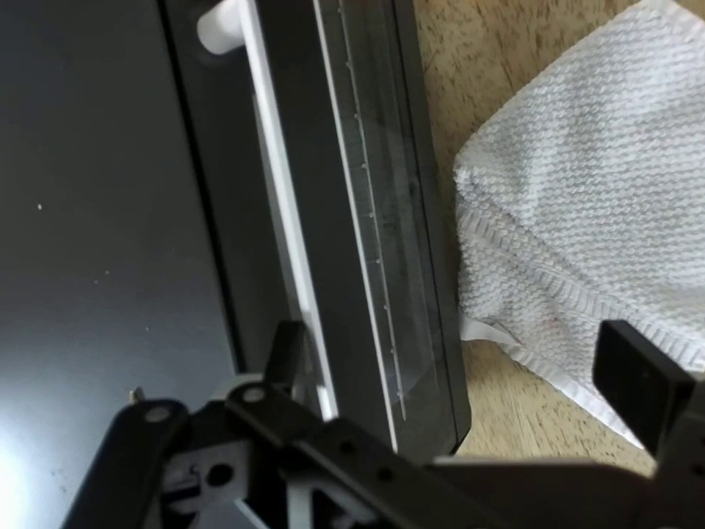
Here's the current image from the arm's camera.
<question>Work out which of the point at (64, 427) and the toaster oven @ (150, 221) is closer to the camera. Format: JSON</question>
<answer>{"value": "toaster oven @ (150, 221)"}</answer>
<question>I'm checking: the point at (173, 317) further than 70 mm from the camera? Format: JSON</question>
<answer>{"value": true}</answer>
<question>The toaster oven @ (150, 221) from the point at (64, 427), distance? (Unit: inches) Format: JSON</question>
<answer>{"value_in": 4}</answer>
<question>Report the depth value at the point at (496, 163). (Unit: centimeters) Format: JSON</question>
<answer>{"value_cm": 30}</answer>
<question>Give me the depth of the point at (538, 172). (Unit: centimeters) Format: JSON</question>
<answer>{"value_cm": 29}</answer>
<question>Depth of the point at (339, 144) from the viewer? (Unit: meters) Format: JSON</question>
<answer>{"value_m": 0.14}</answer>
